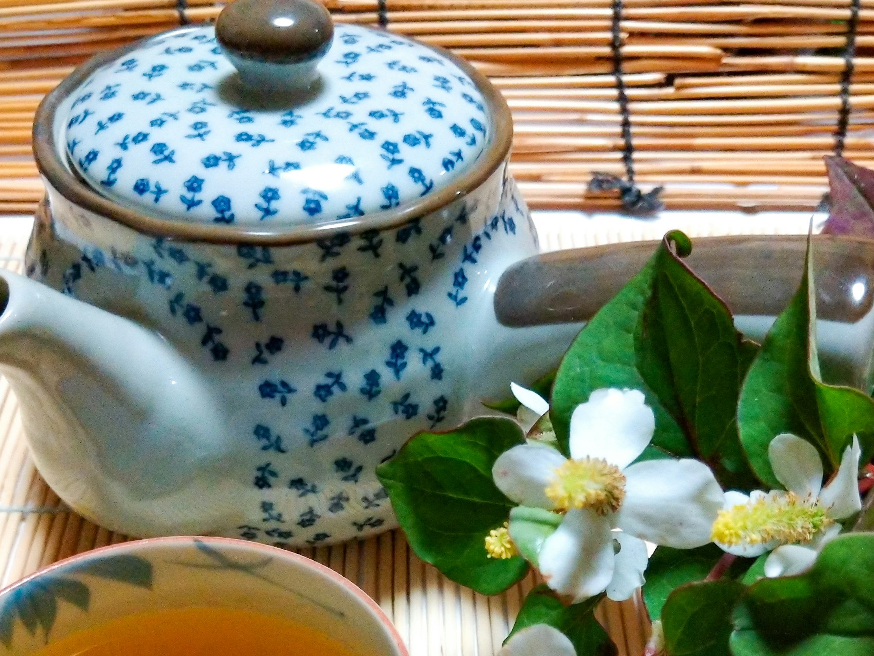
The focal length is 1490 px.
3D dist the teapot lid at (272, 124) to the teapot at (301, 280) ... 3.3cm.
distance camera to the teapot ... 27.5cm.
the teapot lid observed depth ... 28.3cm.
depth of the point at (747, 379) ... 23.3cm.
nearest to cam (the point at (674, 490)|the point at (342, 310)) ... The point at (674, 490).
spatial distance the point at (342, 310) to the point at (669, 336) ... 7.0cm.
the point at (669, 336) distance to camera ... 23.9cm.
